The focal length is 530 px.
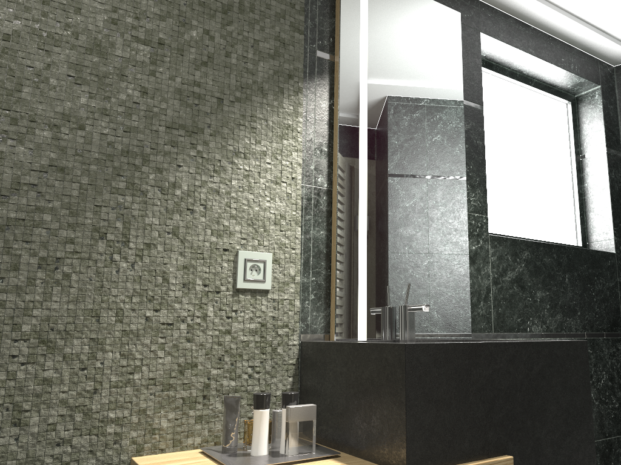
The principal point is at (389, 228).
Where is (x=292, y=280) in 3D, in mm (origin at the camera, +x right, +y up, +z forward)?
(-350, -185, 1905)

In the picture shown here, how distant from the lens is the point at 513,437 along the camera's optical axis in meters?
1.57

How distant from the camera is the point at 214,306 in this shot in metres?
1.73

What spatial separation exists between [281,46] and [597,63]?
7.27ft

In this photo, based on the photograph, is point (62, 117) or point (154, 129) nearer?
point (62, 117)

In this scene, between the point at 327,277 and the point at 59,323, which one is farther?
the point at 327,277

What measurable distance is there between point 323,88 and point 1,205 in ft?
3.79

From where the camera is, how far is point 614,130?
11.0 feet

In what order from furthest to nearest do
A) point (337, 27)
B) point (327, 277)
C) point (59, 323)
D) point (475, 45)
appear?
1. point (475, 45)
2. point (337, 27)
3. point (327, 277)
4. point (59, 323)

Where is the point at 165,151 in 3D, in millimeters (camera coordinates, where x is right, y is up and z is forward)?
(-727, 252, 1720)

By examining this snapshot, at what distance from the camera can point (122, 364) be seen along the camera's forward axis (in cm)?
155

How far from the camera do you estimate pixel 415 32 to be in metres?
2.41

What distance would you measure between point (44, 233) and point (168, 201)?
35 cm

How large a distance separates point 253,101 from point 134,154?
18.3 inches

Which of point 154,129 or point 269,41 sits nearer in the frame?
point 154,129

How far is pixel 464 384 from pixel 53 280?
1.19m

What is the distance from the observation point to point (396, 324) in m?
2.09

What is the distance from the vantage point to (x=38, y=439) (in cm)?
140

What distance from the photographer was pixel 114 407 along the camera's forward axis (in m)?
1.52

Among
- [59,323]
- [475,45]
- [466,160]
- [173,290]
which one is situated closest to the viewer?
[59,323]

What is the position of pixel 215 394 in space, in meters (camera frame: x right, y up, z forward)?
(-0.56, -0.53, 1.69)

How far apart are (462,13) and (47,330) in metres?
2.26

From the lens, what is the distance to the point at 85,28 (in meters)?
1.64
